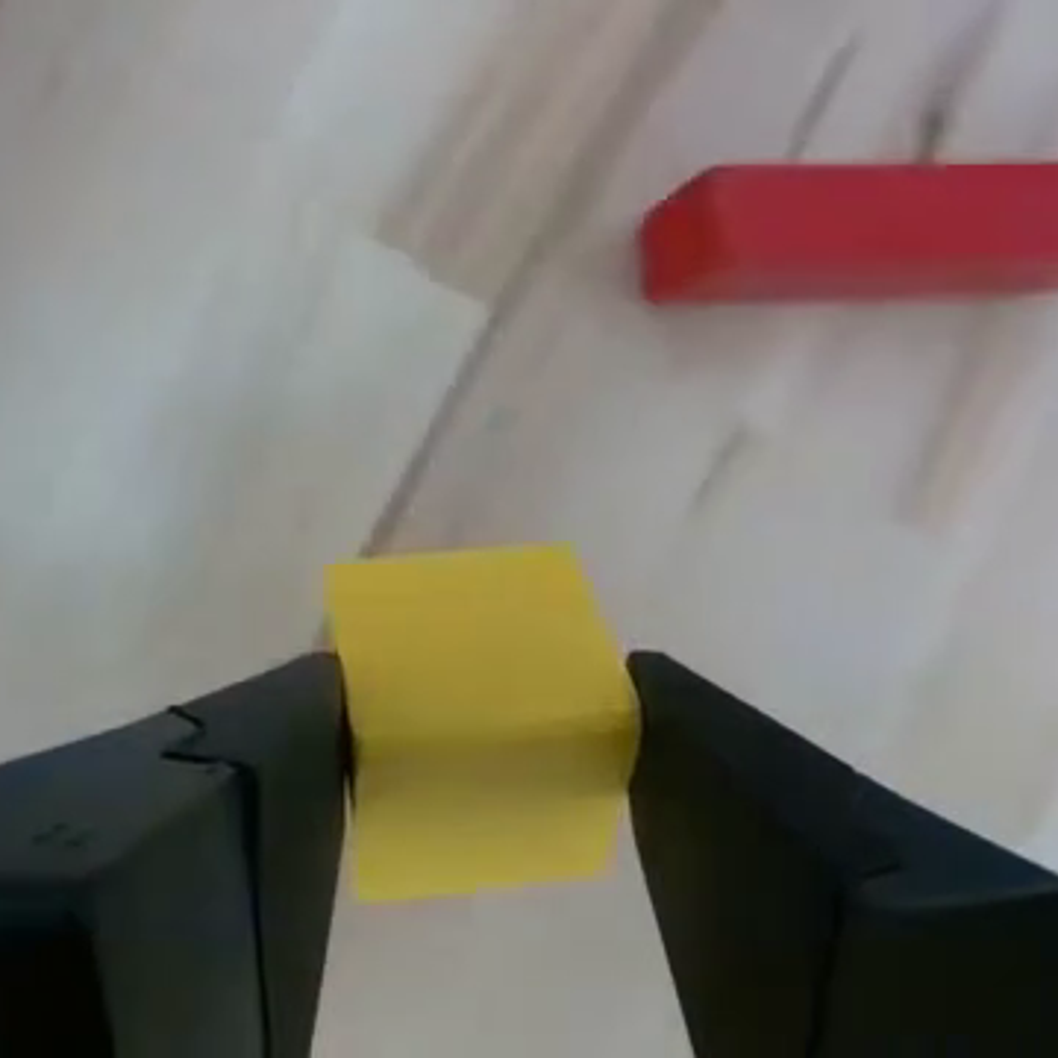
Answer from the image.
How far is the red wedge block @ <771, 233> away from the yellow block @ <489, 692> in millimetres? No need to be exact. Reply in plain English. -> My estimate is 80 millimetres.
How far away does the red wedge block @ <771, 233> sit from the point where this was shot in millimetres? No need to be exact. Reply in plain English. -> About 130 millimetres.
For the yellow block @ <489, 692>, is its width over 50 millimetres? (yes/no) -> No
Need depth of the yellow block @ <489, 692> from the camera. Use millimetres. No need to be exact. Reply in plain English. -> Looks like 94 millimetres.
